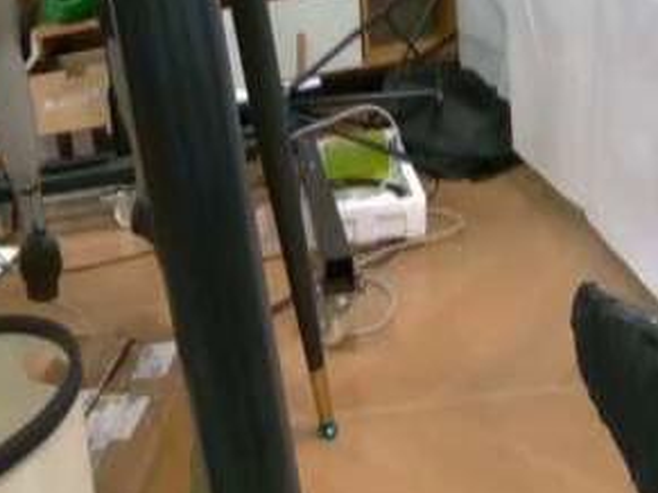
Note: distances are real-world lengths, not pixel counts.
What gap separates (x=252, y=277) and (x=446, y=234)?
1424 mm

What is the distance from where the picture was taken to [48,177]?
1946 mm

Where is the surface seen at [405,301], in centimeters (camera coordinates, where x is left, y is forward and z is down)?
(-14.4, 149.5, 8.4)

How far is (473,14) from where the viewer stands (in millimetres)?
2222

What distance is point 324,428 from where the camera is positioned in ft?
3.847

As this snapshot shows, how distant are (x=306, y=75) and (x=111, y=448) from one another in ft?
4.606

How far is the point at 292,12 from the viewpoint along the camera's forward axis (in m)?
2.278

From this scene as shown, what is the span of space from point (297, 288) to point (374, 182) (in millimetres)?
815

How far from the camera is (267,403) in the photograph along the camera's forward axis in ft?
1.140

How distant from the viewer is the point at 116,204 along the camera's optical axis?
1.969 metres

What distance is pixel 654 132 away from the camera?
4.239 ft

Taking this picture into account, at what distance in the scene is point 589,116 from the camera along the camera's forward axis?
152.2cm

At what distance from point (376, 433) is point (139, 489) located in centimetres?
48.5

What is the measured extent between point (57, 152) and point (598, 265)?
1488 mm

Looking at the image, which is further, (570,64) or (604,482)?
(570,64)

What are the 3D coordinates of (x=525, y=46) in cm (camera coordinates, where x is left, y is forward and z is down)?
(-42.8, 177.0, -33.4)

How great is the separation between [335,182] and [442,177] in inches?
11.39

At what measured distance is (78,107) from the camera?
2.027 meters

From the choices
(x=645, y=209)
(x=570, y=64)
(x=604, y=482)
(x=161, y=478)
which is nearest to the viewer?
(x=161, y=478)

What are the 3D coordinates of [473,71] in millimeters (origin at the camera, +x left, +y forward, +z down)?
(-406, 2269, -380)

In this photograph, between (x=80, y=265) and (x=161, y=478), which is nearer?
(x=161, y=478)

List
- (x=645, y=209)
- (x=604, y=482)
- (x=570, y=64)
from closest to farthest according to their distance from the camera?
(x=604, y=482), (x=645, y=209), (x=570, y=64)

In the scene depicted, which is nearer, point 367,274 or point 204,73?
point 204,73
